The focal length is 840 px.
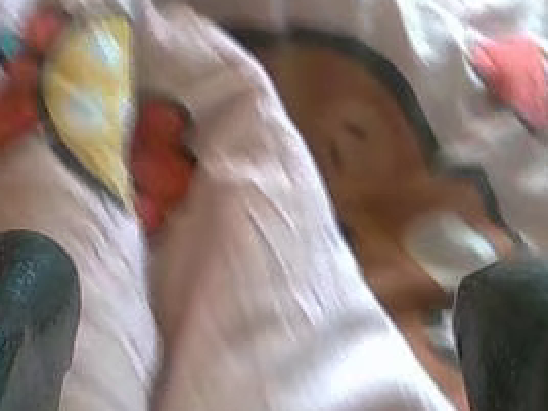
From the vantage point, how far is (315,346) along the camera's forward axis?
0.870 feet

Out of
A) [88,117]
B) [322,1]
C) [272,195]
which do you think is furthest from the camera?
[322,1]

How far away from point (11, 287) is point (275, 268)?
194 mm

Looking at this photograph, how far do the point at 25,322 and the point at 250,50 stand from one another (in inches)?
11.30

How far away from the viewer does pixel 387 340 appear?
29.6cm

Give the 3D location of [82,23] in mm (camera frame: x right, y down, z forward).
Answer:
(-64, -60, 270)

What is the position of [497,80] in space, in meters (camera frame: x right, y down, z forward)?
(0.105, -0.059, 0.403)

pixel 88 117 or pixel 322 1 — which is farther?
pixel 322 1

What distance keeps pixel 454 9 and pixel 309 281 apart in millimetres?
347

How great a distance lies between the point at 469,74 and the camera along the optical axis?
1.291 ft

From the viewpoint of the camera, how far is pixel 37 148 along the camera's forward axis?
244mm

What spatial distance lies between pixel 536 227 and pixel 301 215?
176mm

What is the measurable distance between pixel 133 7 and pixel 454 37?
6.56 inches

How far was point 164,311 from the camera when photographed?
0.885 ft

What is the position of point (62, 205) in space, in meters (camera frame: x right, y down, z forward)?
(-0.063, 0.000, 0.239)

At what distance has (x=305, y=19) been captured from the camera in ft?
1.18

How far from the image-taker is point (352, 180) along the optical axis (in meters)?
0.39

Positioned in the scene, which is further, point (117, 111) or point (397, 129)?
point (397, 129)

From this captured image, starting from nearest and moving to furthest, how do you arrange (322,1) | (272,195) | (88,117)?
(88,117)
(272,195)
(322,1)

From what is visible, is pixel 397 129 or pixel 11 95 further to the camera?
pixel 397 129

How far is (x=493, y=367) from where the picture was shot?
0.09m

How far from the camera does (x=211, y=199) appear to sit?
0.949 feet
